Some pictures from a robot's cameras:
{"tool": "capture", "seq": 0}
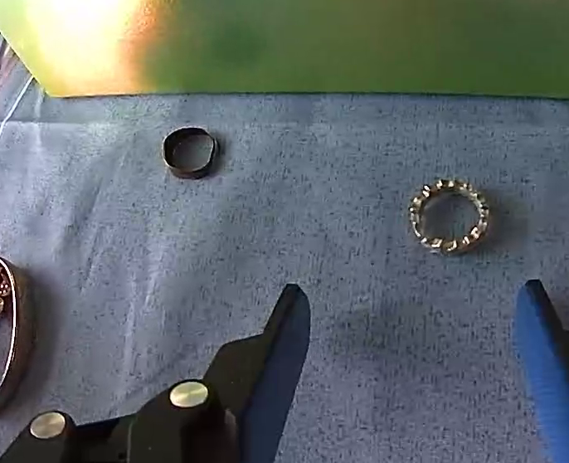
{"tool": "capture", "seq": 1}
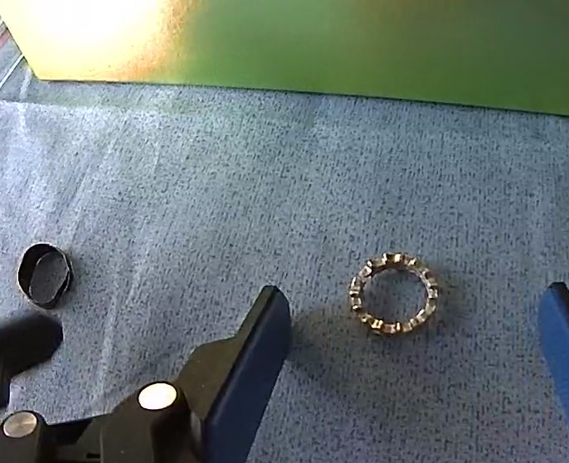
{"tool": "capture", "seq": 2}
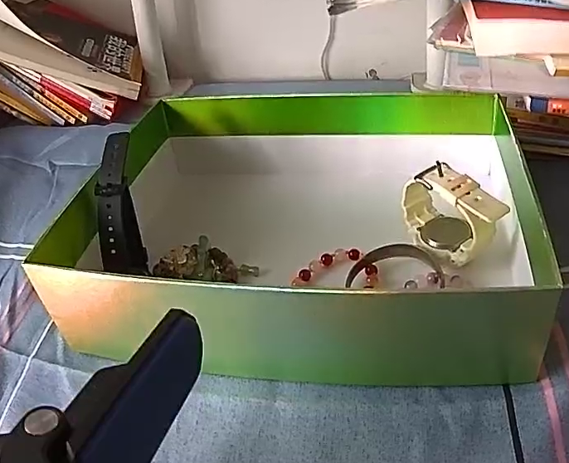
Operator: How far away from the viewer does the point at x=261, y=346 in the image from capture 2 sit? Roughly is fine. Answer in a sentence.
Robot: The camera depth at the point at x=261, y=346 in the image from capture 2 is 248mm.
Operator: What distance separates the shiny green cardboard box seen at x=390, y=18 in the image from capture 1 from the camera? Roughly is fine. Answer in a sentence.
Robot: Seen from the camera, the shiny green cardboard box seen at x=390, y=18 in the image from capture 1 lies at a depth of 131mm.
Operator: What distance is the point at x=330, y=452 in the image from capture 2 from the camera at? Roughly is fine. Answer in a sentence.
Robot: From the lens, the point at x=330, y=452 in the image from capture 2 is about 232mm away.
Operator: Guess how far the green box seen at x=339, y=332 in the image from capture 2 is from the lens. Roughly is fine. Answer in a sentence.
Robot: The camera sees the green box seen at x=339, y=332 in the image from capture 2 at a depth of 230mm.
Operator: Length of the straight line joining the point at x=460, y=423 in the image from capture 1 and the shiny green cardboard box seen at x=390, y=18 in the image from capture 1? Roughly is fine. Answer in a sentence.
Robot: As the crow flies, the point at x=460, y=423 in the image from capture 1 to the shiny green cardboard box seen at x=390, y=18 in the image from capture 1 is 108mm.
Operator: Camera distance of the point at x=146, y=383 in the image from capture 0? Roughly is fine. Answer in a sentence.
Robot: In camera coordinates, the point at x=146, y=383 in the image from capture 0 has a depth of 144mm.
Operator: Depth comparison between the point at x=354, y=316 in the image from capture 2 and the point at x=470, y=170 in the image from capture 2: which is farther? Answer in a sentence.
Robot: Of the two, the point at x=354, y=316 in the image from capture 2 and the point at x=470, y=170 in the image from capture 2, the farther is the point at x=470, y=170 in the image from capture 2.
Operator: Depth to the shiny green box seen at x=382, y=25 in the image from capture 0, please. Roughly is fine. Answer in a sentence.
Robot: The camera depth at the shiny green box seen at x=382, y=25 in the image from capture 0 is 135mm.
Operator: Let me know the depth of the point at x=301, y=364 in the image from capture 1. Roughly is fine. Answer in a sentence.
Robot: From where the picture was taken, the point at x=301, y=364 in the image from capture 1 is about 126mm away.
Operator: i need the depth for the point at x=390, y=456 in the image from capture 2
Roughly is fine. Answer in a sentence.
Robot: The camera depth at the point at x=390, y=456 in the image from capture 2 is 224mm.
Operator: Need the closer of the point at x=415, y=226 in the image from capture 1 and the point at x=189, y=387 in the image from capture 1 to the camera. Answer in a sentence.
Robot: The point at x=415, y=226 in the image from capture 1 and the point at x=189, y=387 in the image from capture 1 differ in depth, and the closer of them is the point at x=189, y=387 in the image from capture 1.
